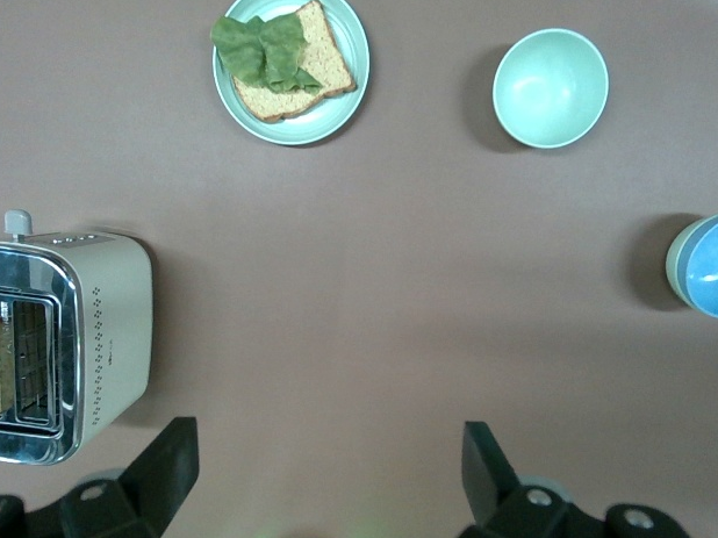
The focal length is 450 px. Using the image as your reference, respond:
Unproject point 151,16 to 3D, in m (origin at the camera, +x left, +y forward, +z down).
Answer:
(0.271, 0.588, -0.329)

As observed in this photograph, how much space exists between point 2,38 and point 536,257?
30.38 inches

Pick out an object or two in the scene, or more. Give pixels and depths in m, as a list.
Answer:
- blue bowl (710,266): 0.572 m

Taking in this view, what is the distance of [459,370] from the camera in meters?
0.65

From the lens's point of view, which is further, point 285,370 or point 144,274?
point 285,370

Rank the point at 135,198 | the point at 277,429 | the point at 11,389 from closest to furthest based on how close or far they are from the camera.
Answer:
the point at 11,389, the point at 135,198, the point at 277,429

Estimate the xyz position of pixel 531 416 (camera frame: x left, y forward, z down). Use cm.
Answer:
(-25.2, 65.2, 21.6)

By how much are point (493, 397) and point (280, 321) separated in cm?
32.7

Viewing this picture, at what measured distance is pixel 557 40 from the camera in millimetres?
537

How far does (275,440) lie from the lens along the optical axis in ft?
2.22

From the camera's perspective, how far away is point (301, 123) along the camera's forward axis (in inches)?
23.41

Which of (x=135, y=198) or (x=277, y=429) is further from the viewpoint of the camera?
(x=277, y=429)

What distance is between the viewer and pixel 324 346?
649 mm

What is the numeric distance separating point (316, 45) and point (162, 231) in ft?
1.07

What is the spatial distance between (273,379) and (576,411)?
0.45 meters

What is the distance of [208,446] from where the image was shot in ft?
2.24

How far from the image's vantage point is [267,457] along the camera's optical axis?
26.78 inches

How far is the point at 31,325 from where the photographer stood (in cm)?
49.5
